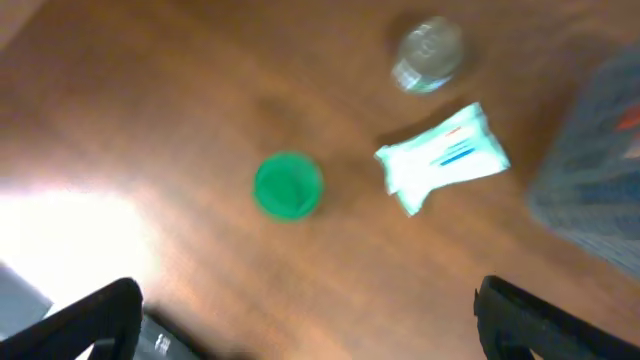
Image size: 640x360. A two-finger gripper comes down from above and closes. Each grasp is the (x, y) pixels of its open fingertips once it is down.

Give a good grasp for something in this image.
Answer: [[419, 126], [454, 193]]

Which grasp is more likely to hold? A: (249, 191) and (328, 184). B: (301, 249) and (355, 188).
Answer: A

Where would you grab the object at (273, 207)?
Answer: [[264, 221], [314, 156]]

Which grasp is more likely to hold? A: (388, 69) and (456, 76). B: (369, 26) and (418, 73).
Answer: A

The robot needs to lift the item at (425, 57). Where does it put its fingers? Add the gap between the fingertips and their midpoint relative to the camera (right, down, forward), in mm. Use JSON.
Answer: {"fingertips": [[392, 43], [455, 80]], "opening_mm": 90, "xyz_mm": [128, -146, 399]}

